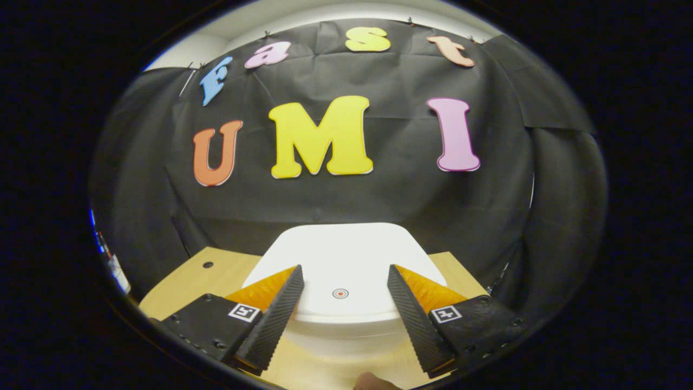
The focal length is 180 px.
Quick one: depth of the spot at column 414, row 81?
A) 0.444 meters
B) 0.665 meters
A
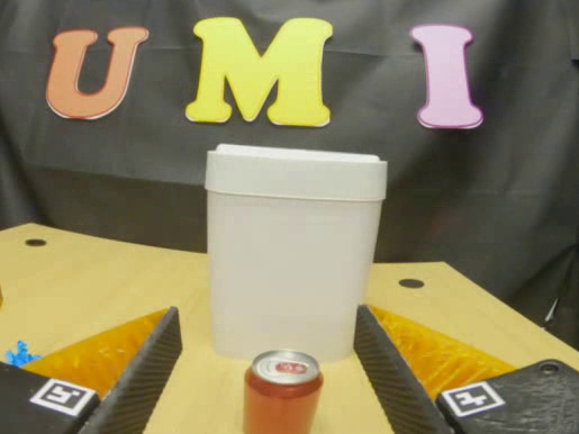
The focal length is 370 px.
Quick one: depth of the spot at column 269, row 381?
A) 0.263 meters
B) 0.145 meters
A
